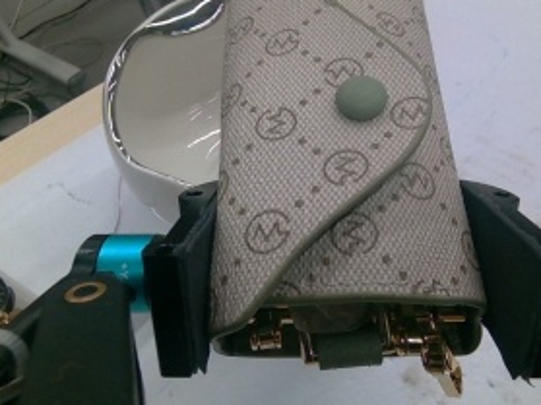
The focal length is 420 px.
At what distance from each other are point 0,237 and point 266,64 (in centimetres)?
26.2

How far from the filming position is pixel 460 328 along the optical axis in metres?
0.088

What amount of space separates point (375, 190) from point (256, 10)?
0.071 meters

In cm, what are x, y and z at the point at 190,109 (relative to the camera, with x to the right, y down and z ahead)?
(-4.7, -5.6, 25.6)

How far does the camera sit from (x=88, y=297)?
7.1 cm

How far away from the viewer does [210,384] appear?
8.48 inches

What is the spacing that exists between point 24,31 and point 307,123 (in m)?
1.984

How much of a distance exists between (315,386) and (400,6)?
0.173m

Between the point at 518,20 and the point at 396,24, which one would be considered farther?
the point at 518,20

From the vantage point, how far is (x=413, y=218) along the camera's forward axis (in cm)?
8.8

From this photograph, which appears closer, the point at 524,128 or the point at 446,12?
the point at 524,128

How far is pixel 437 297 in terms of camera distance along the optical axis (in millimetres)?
82

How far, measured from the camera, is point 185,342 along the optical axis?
0.080 meters

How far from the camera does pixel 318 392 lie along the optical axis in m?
0.205

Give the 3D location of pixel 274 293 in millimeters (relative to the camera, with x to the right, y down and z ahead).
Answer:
(1, 18, 85)

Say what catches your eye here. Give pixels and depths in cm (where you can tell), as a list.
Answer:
- beige monogram key pouch [336,157]: 9.1 cm
- ring [0,283]
- bowl [161,121]: 24.6 cm

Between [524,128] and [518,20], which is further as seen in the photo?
[518,20]

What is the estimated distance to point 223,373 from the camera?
0.715 feet
